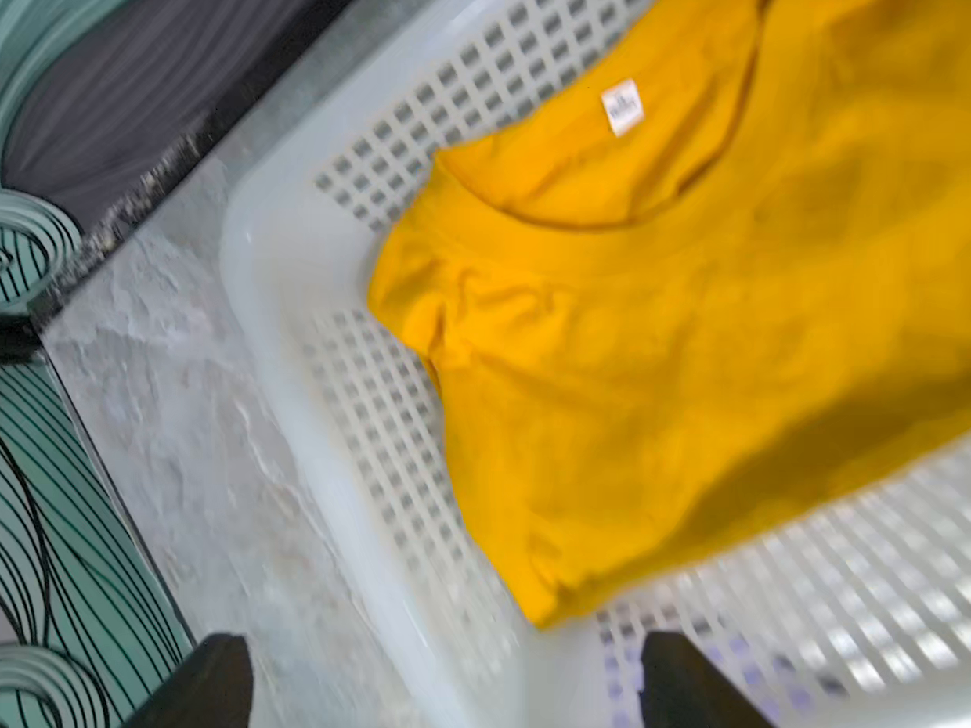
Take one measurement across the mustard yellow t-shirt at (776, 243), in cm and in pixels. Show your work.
Actual size: about 19.5 cm
Endpoints: (648, 13), (900, 465)
Size in the image = sqrt((900 - 648)^2 + (465 - 13)^2) = 518 px
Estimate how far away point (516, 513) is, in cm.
24.8
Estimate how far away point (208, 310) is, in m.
0.348
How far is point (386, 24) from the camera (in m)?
0.299
